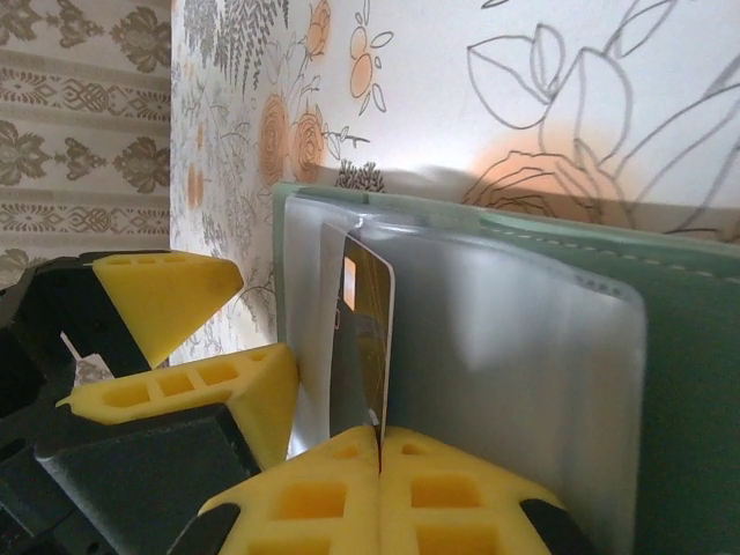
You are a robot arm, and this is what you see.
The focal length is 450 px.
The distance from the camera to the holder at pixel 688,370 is 5.5 cm.
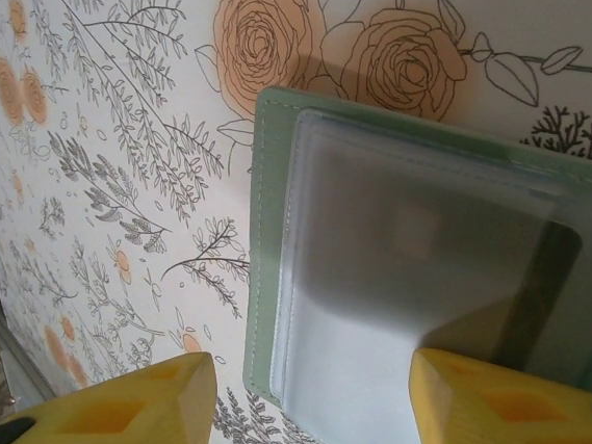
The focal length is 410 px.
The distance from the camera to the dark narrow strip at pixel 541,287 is 7.2 cm.
